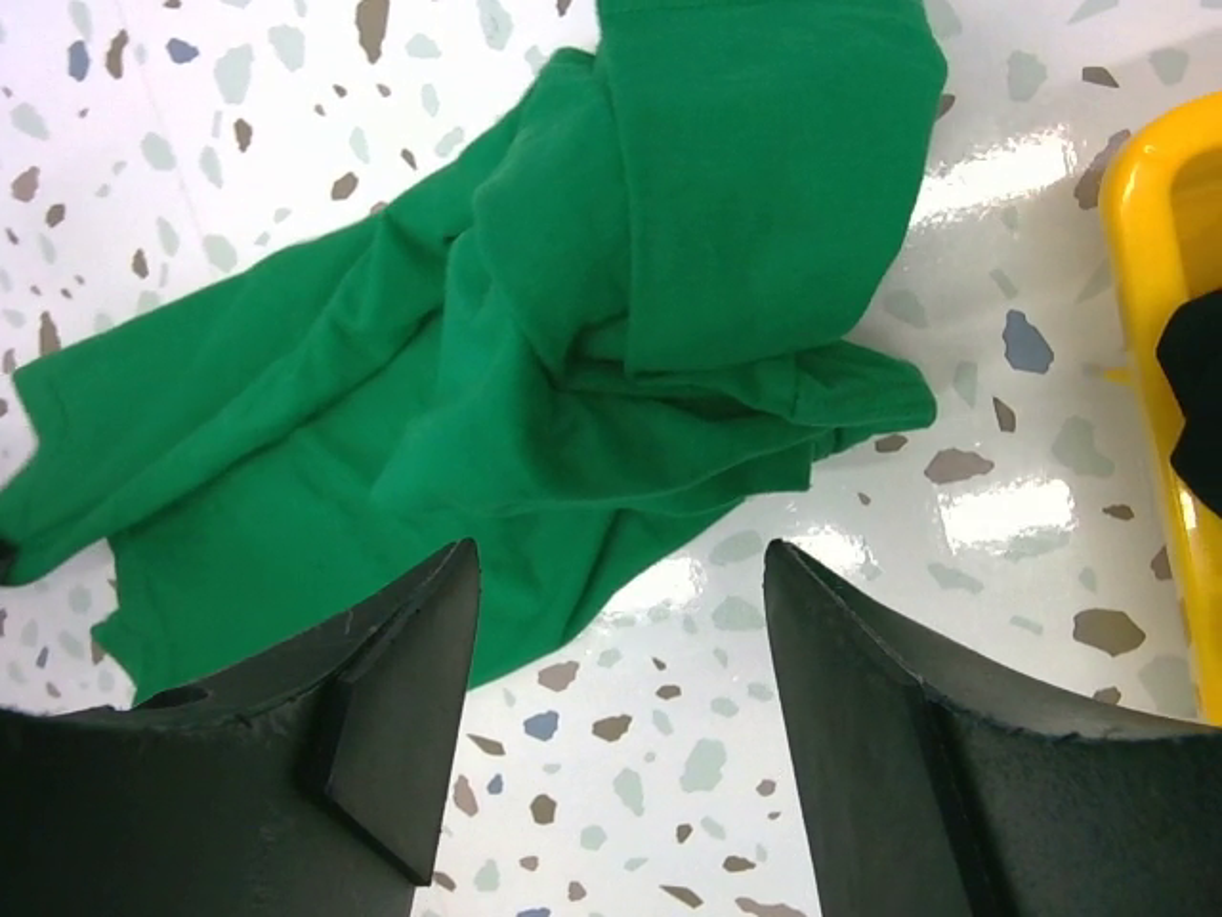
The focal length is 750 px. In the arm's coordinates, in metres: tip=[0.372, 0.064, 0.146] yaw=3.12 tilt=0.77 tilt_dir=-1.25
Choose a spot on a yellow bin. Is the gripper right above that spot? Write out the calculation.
Yellow bin: pixel (1159, 205)
Going straight down, the gripper lands at: (712, 486)
Error right in the image ≈ 0.105 m
Error up in the image ≈ 0.073 m
Image right, in the arm's axes = (cos(yaw), sin(yaw)) = (cos(3.12), sin(3.12)) = (-1.000, 0.022)
Image up, in the arm's axes = (-sin(yaw), cos(yaw)) = (-0.022, -1.000)
Move = error right × image right + error up × image up = 0.105 × (-1.000, 0.022) + 0.073 × (-0.022, -1.000) = (-0.107, -0.071) m
Target = tip + move = (0.372, 0.064) + (-0.107, -0.071) = (0.265, -0.007) m
Length of the move = √((-0.107)² + (-0.071)²) = 0.128 m
Lined up (within 0.02 m)? 0.128 ≥ 0.02, so no
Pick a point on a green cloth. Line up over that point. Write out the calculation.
Green cloth: pixel (367, 425)
Going straight down, the gripper lands at: (712, 486)
Error right in the image ≈ -0.155 m
Error up in the image ≈ 0.011 m
Image right, in the arm's axes = (cos(yaw), sin(yaw)) = (cos(3.12), sin(3.12)) = (-1.000, 0.022)
Image up, in the arm's axes = (-sin(yaw), cos(yaw)) = (-0.022, -1.000)
Move = error right × image right + error up × image up = -0.155 × (-1.000, 0.022) + 0.011 × (-0.022, -1.000) = (0.155, -0.014) m
Target = tip + move = (0.372, 0.064) + (0.155, -0.014) = (0.527, 0.050) m
Length of the move = √(0.155² + (-0.014)²) = 0.156 m
Lined up before the move (within 0.02 m)? 0.156 ≥ 0.02, so no
